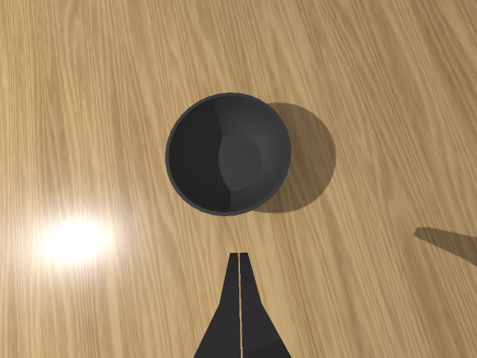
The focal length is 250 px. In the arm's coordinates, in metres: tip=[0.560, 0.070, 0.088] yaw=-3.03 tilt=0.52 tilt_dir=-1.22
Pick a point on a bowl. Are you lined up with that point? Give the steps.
Bowl: pixel (228, 154)
Spot straight below the gripper: (255, 241)
Gap right in the image: about -0.022 m
Gap up in the image: about 0.081 m
Image right, in the arm's axes = (cos(yaw), sin(yaw)) = (cos(-3.03), sin(-3.03)) = (-0.994, -0.111)
Image up, in the arm's axes = (-sin(yaw), cos(yaw)) = (0.111, -0.994)
Move = gap right * image right + gap up * image up = -0.022 * (-0.994, -0.111) + 0.081 * (0.111, -0.994) = (0.031, -0.078) m
Goal = tip + move = (0.560, 0.070) + (0.031, -0.078) = (0.591, -0.008) m
Distance to move = sqrt(0.031^2 + (-0.078)^2) = 0.084 m
Lined up (within 0.02 m)? 0.084 >= 0.02, so no
